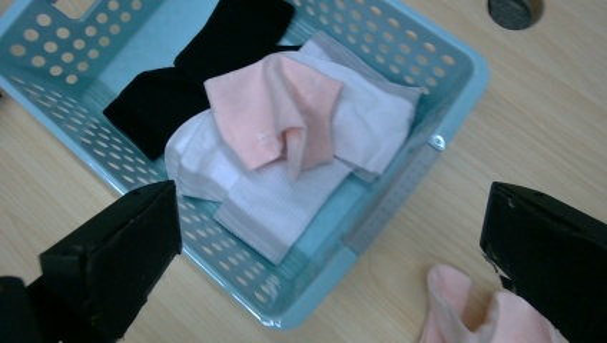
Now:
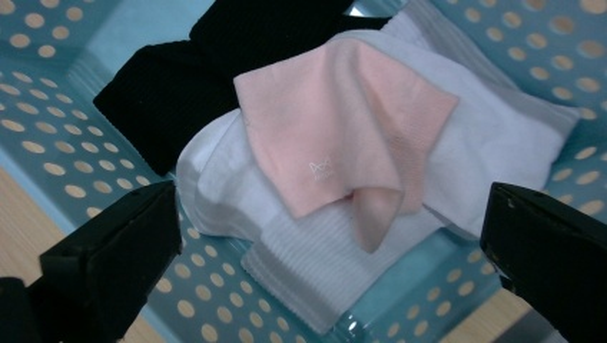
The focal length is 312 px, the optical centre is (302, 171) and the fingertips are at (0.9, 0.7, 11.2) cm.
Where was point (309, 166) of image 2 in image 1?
[257, 135]
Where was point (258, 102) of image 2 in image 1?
[220, 96]
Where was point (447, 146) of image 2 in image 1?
[342, 113]
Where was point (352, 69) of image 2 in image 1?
[278, 70]
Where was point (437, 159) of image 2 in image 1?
[337, 123]
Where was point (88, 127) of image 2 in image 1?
[99, 128]
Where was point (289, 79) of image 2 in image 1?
[240, 81]
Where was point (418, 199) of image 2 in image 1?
[330, 151]
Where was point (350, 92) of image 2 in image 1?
[277, 84]
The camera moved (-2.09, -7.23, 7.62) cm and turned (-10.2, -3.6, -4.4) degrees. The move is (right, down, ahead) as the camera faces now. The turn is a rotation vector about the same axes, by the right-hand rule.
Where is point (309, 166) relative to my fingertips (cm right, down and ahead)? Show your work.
In image 1: (257, 135)
Lens distortion: small
With the camera's turn undone = (257, 135) rotated by (10.2, 3.6, 4.4) degrees = (281, 75)
Disparity in y = 75 - 166 = -91 px
Pixels from centre = 75 - 171 = -96 px
Depth = (focal length * move down - pixels from centre * move ahead) / disparity = (312 * (-7.23) - (-96) * 7.62) / (-91) = (-2255.76 - (-731.52)) / (-91) = -1524.24 / (-91) = 16.7 cm
Right of the camera = (x - centre x) * depth / focal length = (309 - 302) * 16.7 / 312 = 0.4 cm
Down from the camera = (y - centre y) * depth / focal length = (166 - 171) * 16.7 / 312 = -0.3 cm
From the fingertips = (right, down, depth) - fingertips = (0.4, -0.3, 16.7) - (0.9, 0.7, 11.2) = (-0.5, -1.0, 5.5) cm
Would closing now pinch that exact spot? no
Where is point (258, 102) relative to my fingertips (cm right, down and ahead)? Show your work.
In image 1: (220, 96)
Lens distortion: small
With the camera's turn undone = (220, 96) rotated by (10.2, 3.6, 4.4) degrees = (245, 30)
Disparity in y = 30 - 102 = -72 px
Pixels from centre = 30 - 171 = -141 px
Depth = (focal length * move down - pixels from centre * move ahead) / disparity = (312 * (-7.23) - (-141) * 7.62) / (-72) = (-2255.76 - (-1074.42)) / (-72) = -1181.34 / (-72) = 16.4 cm
Right of the camera = (x - centre x) * depth / focal length = (258 - 302) * 16.4 / 312 = -2.3 cm
Down from the camera = (y - centre y) * depth / focal length = (102 - 171) * 16.4 / 312 = -3.6 cm
From the fingertips = (right, down, depth) - fingertips = (-2.3, -3.6, 16.4) - (0.9, 0.7, 11.2) = (-3.2, -4.3, 5.2) cm
Would closing now pinch that exact spot? no
